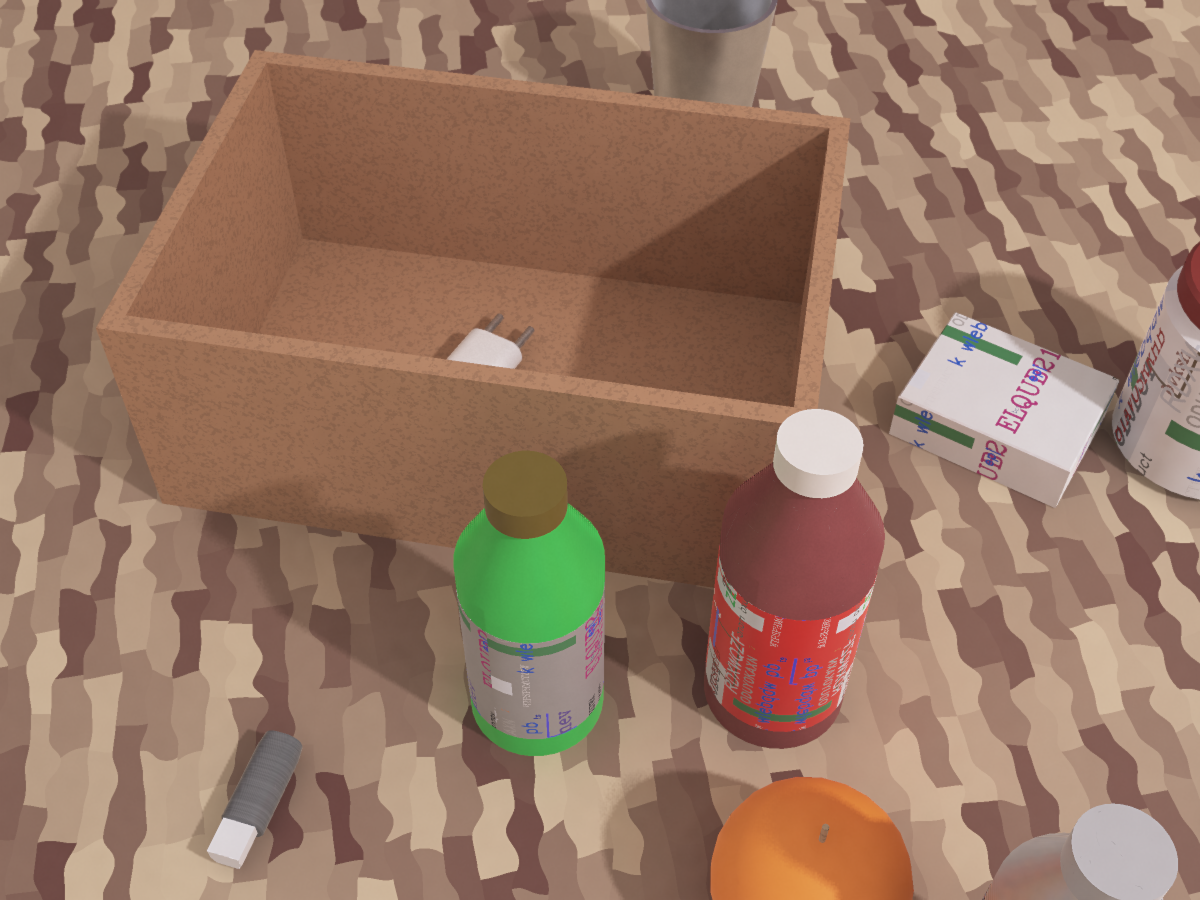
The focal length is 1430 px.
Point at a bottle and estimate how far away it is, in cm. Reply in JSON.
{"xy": [793, 586], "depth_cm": 51.6}
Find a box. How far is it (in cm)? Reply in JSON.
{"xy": [1003, 408], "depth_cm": 69.0}
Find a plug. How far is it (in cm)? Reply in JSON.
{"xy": [255, 797], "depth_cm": 57.4}
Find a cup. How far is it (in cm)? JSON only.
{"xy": [708, 52], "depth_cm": 77.9}
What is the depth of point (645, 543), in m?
0.641
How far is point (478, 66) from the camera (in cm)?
91.4
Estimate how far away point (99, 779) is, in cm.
59.5
